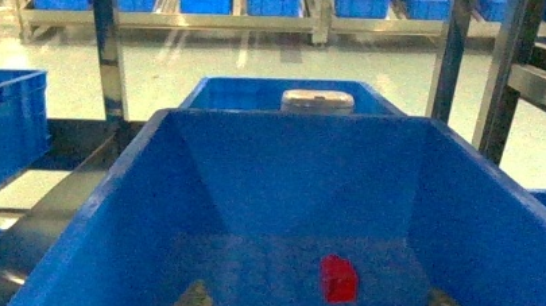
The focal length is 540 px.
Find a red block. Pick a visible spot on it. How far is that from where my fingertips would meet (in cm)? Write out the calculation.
Where the fingertips would meet: at (313, 300), depth ≈ 10.1 cm
Red block: at (336, 278), depth ≈ 58.3 cm
Forward = object depth − fingertip depth = 58.3 − 10.1 = 48.2 cm
Right of the fingertips ≈ 6.8 cm
Down from the fingertips ≈ 8.5 cm
Distance = √(forward² + right² + down²) = √(48.2² + 6.8² + 8.5²) = 49.4 cm
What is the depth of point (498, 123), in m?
1.069
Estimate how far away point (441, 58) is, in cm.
105.8
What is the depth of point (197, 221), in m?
0.719
